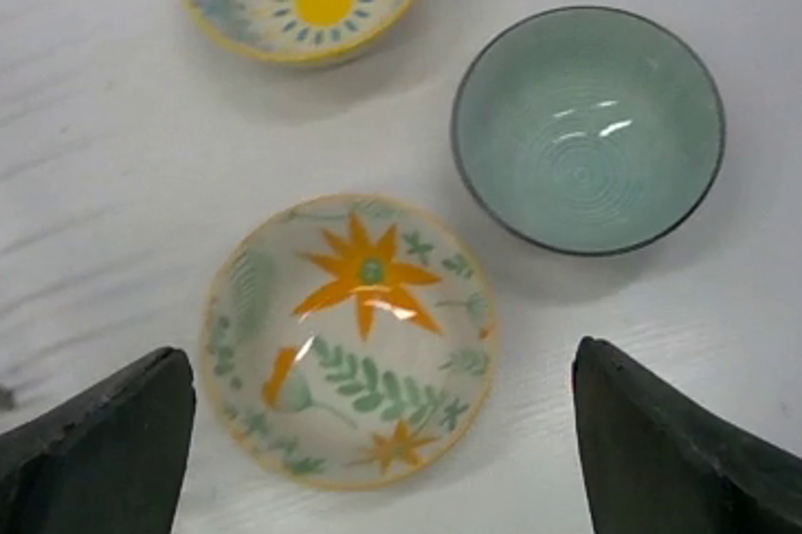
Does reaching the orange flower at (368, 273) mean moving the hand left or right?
Left
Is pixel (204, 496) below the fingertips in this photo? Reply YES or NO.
YES
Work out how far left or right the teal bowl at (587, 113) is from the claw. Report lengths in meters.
0.085 m right
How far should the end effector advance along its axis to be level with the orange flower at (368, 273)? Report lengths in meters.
0.166 m
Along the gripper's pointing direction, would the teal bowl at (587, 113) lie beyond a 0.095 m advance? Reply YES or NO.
YES
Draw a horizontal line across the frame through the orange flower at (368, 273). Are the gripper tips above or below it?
Below
